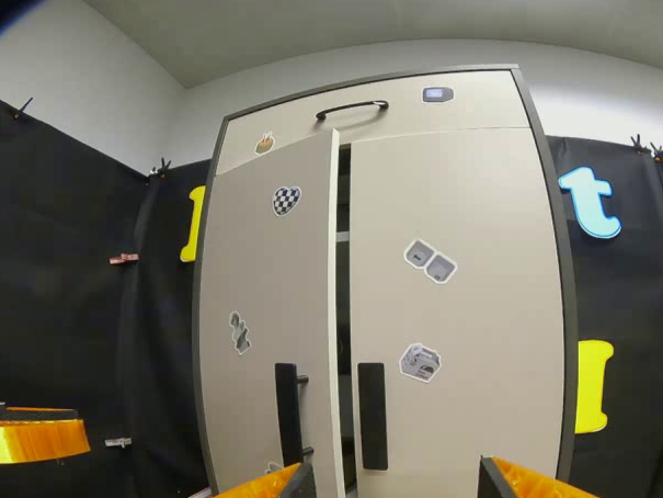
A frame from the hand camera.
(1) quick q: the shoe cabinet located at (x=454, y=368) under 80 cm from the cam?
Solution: Yes
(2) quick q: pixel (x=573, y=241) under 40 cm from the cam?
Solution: No
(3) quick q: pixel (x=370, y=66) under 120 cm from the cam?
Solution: No
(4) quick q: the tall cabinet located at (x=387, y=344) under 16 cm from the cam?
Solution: No
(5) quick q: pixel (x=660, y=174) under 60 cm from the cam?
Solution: No
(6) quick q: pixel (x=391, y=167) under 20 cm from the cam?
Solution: No
